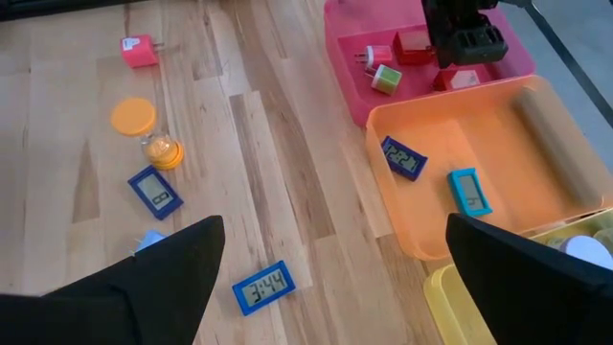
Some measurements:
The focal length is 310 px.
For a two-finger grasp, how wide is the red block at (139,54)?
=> 0.042 m
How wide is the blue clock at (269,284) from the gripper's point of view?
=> 0.034 m
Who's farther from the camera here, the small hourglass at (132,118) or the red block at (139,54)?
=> the red block
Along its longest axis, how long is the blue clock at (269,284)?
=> 0.061 m
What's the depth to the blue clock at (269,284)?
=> 0.343 m
